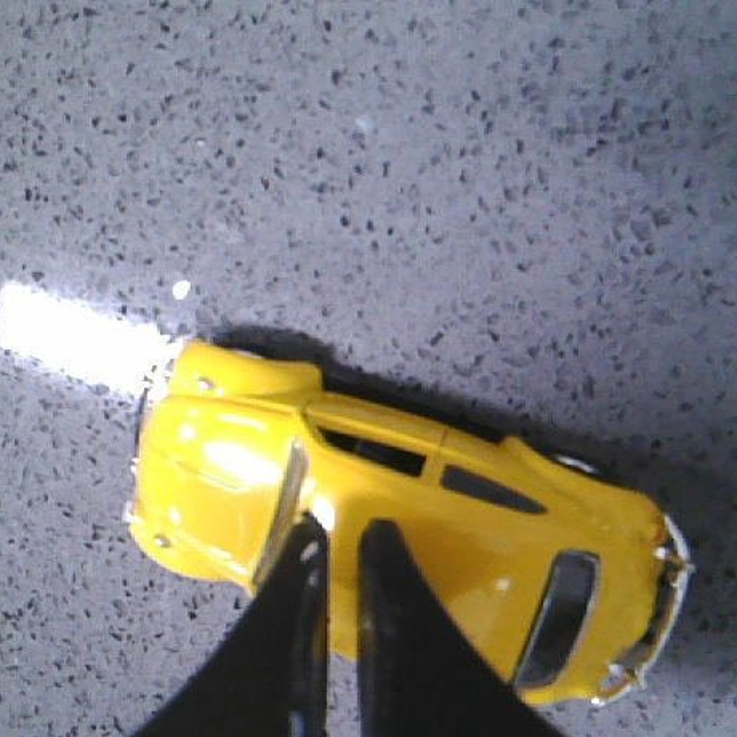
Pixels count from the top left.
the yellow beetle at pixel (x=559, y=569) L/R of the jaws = right
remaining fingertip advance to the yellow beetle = 1.1 cm
